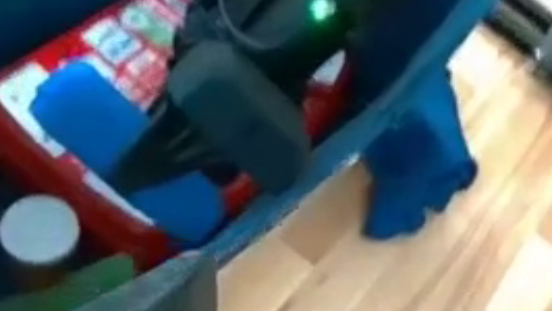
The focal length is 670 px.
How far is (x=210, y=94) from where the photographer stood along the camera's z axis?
258 millimetres

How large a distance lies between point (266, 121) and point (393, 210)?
12.19 inches

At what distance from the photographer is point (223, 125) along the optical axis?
26.3 centimetres

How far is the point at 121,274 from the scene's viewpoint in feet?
1.425

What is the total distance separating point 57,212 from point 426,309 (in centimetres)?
29.1

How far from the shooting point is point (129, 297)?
0.292 ft

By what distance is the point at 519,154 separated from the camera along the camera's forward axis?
0.658m

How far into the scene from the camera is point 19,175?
464 millimetres

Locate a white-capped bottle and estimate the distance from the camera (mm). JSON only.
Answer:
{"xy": [38, 233], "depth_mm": 430}

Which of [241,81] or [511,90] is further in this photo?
[511,90]

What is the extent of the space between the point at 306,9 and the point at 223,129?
0.077 meters

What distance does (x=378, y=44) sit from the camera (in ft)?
1.745

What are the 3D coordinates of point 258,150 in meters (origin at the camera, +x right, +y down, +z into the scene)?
(-0.006, -0.002, 0.268)

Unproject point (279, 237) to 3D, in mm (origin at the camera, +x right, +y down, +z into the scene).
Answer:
(5, 66, 547)

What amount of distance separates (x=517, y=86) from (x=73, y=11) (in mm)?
454

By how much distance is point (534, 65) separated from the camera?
740 millimetres

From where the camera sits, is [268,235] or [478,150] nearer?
[268,235]

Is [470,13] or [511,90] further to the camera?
[511,90]
